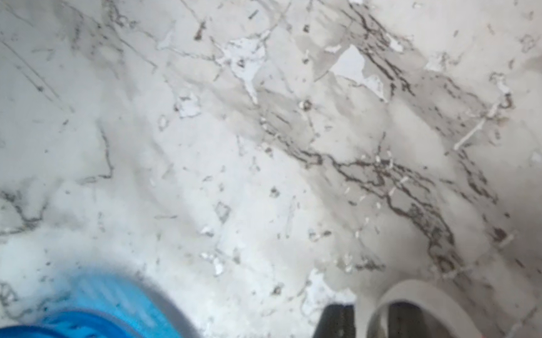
From the camera's point of view, is the marble counter seen at (342, 12) more than 10 inches away?
(A) Yes
(B) No
Answer: (B)
Is the surface at (51, 25) nearer the camera than the white-and-pink watch strap seen at (435, 296), or is it the reverse?
(A) the surface at (51, 25)
(B) the white-and-pink watch strap seen at (435, 296)
Answer: (B)
what depth is the surface at (469, 196) at
(A) 4.2 inches
(B) 1.9 inches
Answer: (A)
Order the surface at (508, 232) and the surface at (148, 302) by distance to the camera: which is closest?
(A) the surface at (148, 302)
(B) the surface at (508, 232)
Answer: (B)
Find the real distance, not the image one, between the marble counter seen at (342, 12) and the surface at (508, 89).
(A) 2.0 inches
(B) 3.6 inches
(C) 10.8 inches
(D) 6.2 inches
Answer: (A)
Measure the straight-line distance from the surface at (51, 25) to the white-and-pink watch strap seen at (435, 296).
(A) 5.7 inches
(B) 3.8 inches
Answer: (A)
Which is at a greater distance from the camera, the surface at (508, 89) or the surface at (126, 9)?
(A) the surface at (126, 9)
(B) the surface at (508, 89)
Answer: (A)
